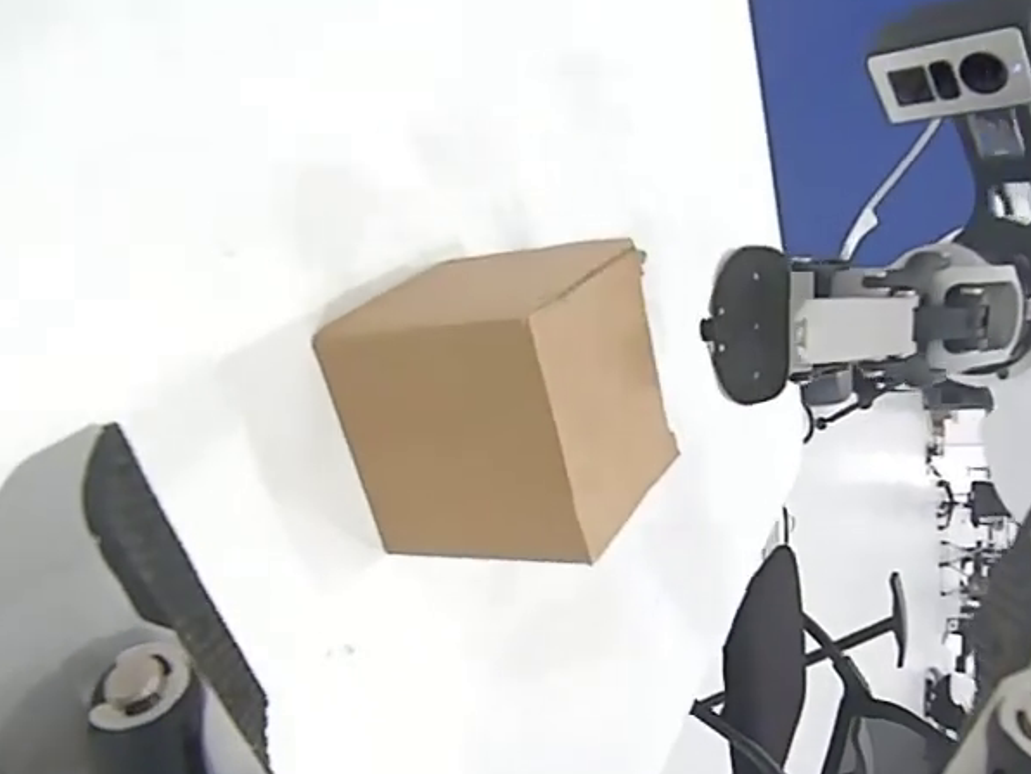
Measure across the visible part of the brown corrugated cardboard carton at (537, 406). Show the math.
Real span: about 10.6 cm
Opposite edges: (348, 443), (657, 384)
Span in pixels = sqrt((657 - 348)^2 + (443 - 384)^2) = 315 px
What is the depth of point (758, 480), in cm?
69.1
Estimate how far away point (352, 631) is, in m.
0.278
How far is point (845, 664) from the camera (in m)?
1.932
